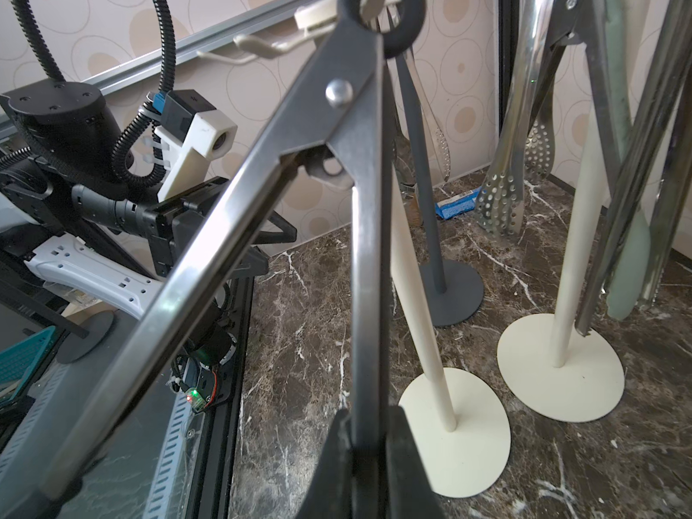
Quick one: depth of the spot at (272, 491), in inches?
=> About 15.3 in.
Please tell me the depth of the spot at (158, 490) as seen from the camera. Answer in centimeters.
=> About 44.4 cm.
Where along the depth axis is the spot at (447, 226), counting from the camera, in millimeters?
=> About 611 mm.
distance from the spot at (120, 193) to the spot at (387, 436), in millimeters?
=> About 317 mm.
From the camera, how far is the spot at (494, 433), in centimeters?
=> About 33.4 cm.
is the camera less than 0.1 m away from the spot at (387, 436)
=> Yes.
